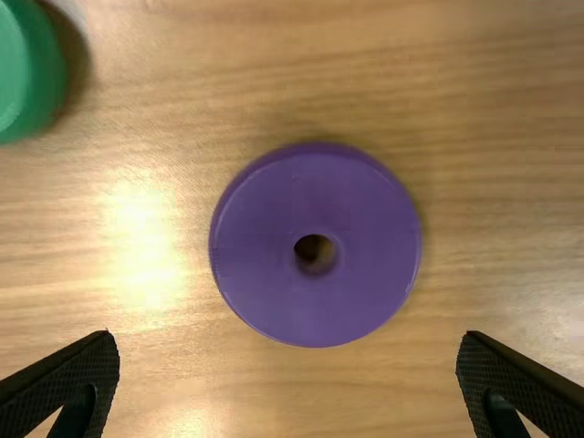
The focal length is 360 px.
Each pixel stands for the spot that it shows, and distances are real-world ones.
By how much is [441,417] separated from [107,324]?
0.525 feet

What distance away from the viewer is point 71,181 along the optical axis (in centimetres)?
14.1

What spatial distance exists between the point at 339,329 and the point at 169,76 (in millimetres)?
114

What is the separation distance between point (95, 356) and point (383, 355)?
118mm

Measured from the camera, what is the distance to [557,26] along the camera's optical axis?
0.122 meters

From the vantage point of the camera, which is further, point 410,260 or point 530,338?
point 530,338

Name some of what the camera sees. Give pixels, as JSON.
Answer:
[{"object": "purple ring", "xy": [317, 296]}]

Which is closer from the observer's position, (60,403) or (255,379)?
(60,403)

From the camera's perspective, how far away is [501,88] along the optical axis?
0.128m

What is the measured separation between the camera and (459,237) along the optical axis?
0.467 ft

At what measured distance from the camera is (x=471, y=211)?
140mm

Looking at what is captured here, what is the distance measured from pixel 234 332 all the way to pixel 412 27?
0.457 feet

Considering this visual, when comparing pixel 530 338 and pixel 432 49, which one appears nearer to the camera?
pixel 432 49

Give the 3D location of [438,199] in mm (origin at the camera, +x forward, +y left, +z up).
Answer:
(139, -60, 8)

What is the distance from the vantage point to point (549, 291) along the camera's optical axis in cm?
14.7

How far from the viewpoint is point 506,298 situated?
149mm

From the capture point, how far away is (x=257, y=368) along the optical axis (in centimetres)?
16.1

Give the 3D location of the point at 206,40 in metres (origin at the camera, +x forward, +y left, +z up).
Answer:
(0.127, 0.029, 0.065)
